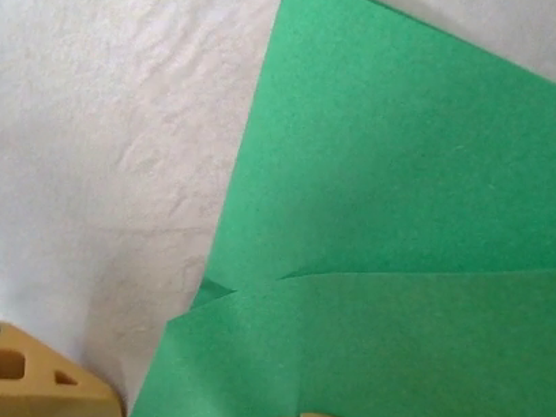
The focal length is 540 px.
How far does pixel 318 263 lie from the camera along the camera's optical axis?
0.079 m

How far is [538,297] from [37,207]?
0.120 metres

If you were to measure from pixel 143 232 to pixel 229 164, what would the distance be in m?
0.031

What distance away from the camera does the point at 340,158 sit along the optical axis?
0.072 metres

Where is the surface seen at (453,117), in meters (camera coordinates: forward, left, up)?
(0.061, -0.020, 0.010)

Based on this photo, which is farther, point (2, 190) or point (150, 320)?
point (2, 190)

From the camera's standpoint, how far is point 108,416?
13.2cm

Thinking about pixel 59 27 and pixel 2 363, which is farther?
pixel 2 363

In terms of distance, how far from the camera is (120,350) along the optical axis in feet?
0.419

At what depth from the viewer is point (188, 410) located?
0.348 ft

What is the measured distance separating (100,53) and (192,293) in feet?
0.160

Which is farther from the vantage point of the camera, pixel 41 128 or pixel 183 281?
pixel 41 128

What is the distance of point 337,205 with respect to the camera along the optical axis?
0.243ft

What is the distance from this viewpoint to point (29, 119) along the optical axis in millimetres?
129

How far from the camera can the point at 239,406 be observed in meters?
0.096

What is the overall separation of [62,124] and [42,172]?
0.017 meters

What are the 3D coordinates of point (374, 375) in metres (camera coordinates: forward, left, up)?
(0.075, -0.014, -0.024)
